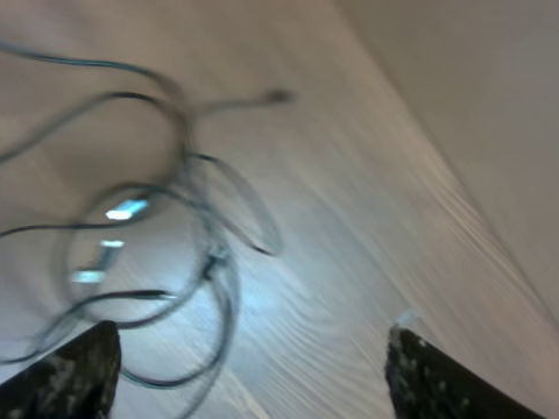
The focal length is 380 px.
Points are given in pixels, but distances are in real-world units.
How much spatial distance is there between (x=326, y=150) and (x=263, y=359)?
0.248m

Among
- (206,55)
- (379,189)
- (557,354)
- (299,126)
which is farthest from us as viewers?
(557,354)

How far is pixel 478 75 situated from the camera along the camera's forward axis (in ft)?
1.313

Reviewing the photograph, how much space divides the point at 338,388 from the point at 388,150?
293 mm

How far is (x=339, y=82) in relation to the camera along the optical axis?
1.518 ft

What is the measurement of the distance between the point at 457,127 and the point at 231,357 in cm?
37.6

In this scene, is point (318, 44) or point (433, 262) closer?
point (318, 44)

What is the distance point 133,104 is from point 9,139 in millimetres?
118

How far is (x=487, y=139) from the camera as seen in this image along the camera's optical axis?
0.445m

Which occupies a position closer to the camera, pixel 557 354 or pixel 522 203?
pixel 522 203

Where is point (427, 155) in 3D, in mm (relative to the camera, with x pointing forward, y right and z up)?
(503, 193, 71)

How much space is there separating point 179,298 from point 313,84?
28.7cm

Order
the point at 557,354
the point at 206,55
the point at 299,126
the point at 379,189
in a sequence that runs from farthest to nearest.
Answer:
the point at 557,354
the point at 379,189
the point at 299,126
the point at 206,55

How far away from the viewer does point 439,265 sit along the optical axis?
1.647 ft

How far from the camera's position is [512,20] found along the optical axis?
34.3 cm

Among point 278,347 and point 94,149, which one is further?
point 278,347

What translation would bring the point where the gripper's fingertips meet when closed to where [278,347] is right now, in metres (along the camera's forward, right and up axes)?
(0.327, 0.005, -0.120)

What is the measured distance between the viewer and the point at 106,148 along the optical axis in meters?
0.368

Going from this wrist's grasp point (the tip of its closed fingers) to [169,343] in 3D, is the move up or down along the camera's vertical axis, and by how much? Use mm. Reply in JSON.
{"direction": "down", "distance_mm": 104}

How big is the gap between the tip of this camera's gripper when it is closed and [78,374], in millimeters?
41

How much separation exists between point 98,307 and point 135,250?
0.213 feet

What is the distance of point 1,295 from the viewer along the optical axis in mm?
331

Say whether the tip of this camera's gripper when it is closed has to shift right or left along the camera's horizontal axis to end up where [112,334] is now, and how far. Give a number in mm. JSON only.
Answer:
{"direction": "left", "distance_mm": 34}

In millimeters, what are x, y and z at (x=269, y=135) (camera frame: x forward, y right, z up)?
(428, -12, 83)

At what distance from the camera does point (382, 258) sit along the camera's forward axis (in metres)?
0.472

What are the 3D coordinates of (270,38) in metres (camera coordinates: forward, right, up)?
(0.434, -0.011, 0.196)

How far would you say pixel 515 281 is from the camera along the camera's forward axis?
21.53 inches
